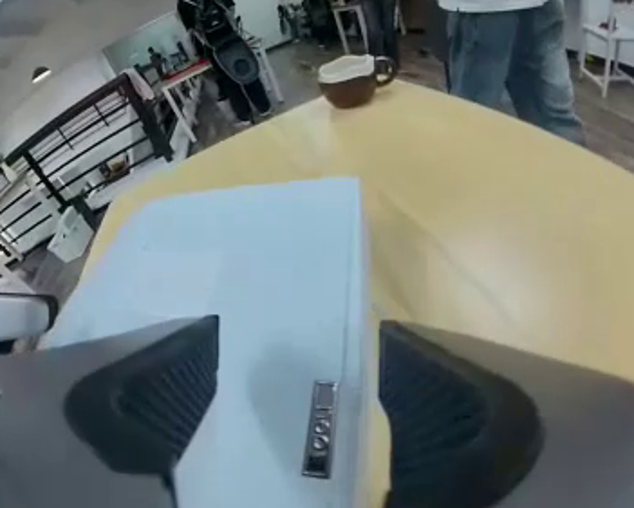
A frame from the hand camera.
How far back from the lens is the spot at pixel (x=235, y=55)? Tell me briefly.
Somewhere near 194.9 cm.

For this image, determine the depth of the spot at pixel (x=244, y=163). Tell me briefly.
I'd say 43.2 cm.

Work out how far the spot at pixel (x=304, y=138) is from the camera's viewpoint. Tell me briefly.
That's 42.4 cm.

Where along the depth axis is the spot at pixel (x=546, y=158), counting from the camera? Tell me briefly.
Looks like 24.1 cm.

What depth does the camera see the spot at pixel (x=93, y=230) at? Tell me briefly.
I'd estimate 210.3 cm.

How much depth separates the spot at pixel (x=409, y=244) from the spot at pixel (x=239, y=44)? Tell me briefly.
The spot at pixel (x=239, y=44) is 165.5 cm farther back.

